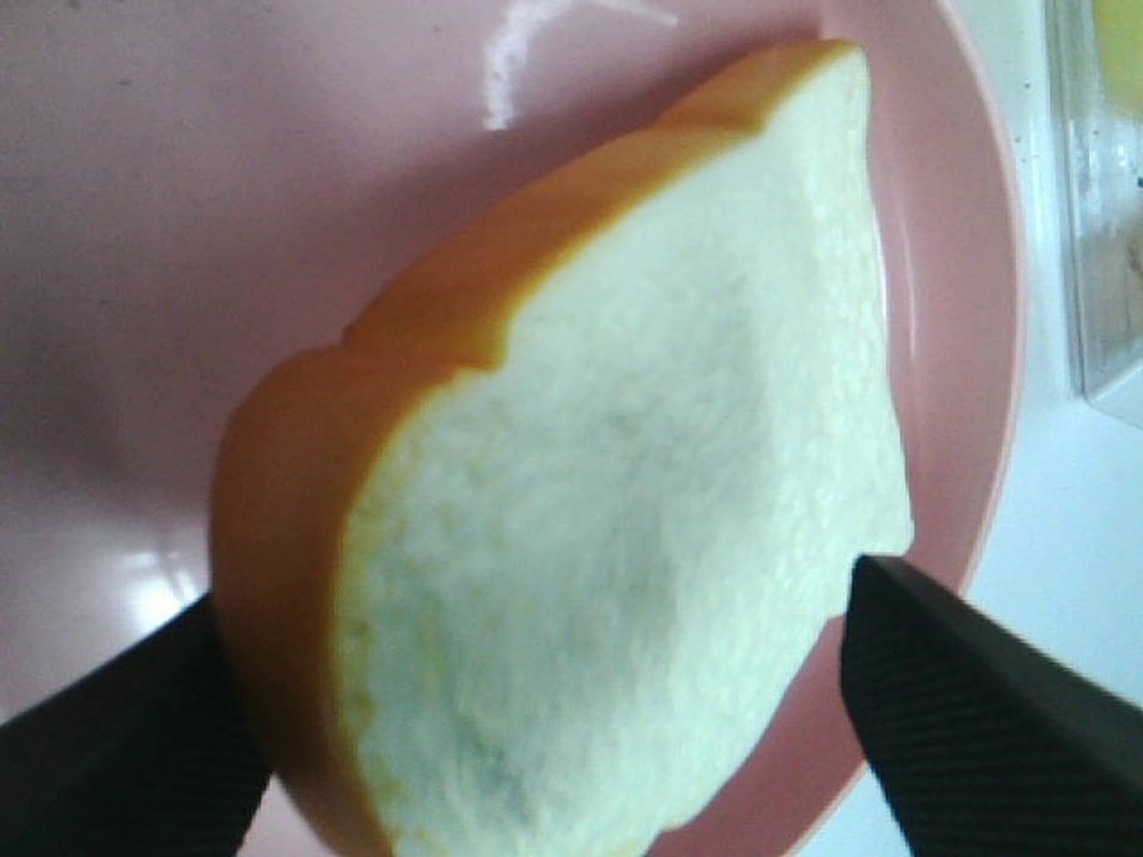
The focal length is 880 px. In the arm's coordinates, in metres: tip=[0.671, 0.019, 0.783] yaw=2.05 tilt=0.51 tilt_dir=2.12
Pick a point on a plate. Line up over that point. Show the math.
Plate: at (224, 170)
Spot straight below the gripper: (567, 620)
Gap right in the image ≈ -0.031 m
Gap up in the image ≈ 0.057 m
Image right, in the arm's axes = (cos(yaw), sin(yaw)) = (cos(2.05), sin(2.05)) = (-0.461, 0.887)
Image up, in the arm's axes = (-sin(yaw), cos(yaw)) = (-0.887, -0.461)
Move = gap right * image right + gap up * image up = -0.031 * (-0.461, 0.887) + 0.057 * (-0.887, -0.461) = (-0.036, -0.054) m
Goal = tip + move = (0.671, 0.019) + (-0.036, -0.054) = (0.635, -0.035) m
Length of the move = sqrt((-0.036)^2 + (-0.054)^2) = 0.065 m
Lined up before the move (within 0.02 m)? 0.065 >= 0.02, so no
